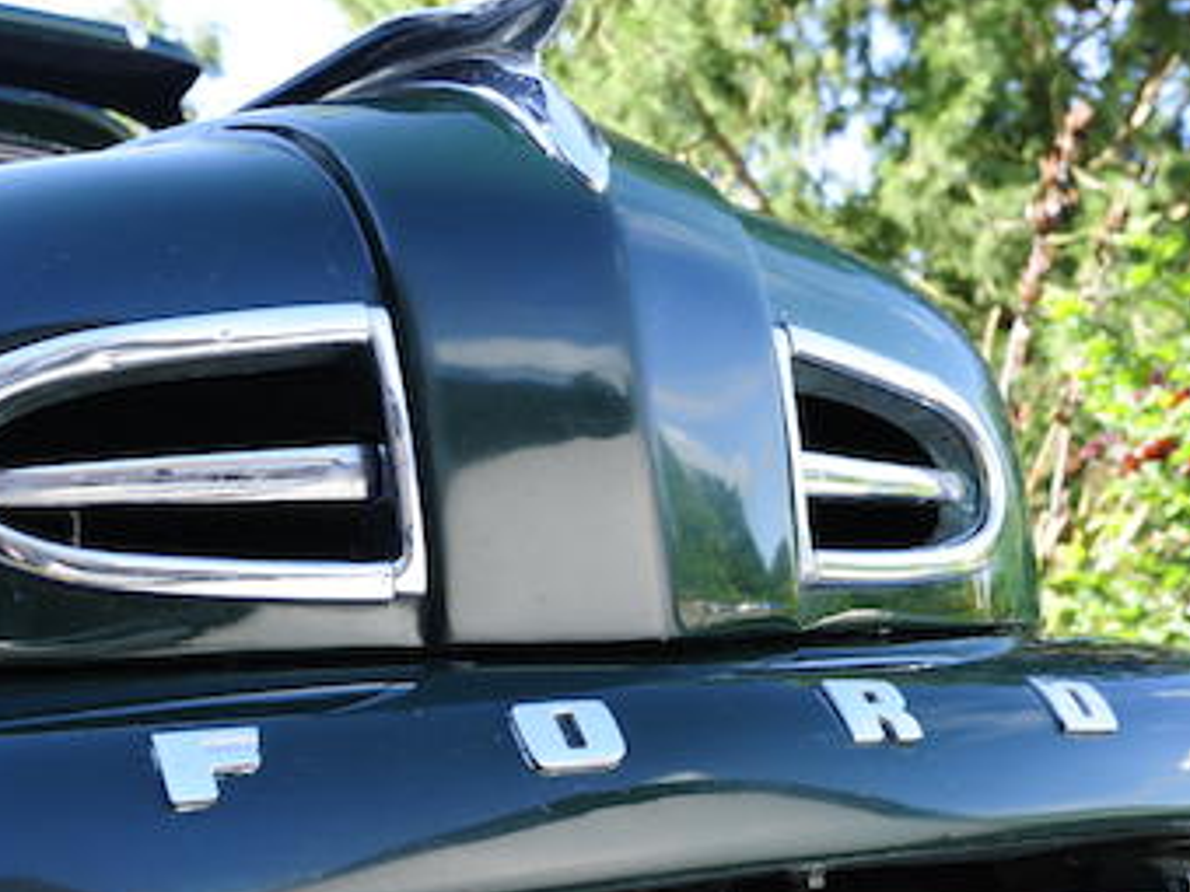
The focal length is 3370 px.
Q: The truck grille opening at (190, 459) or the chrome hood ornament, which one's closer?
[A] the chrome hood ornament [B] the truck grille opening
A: B
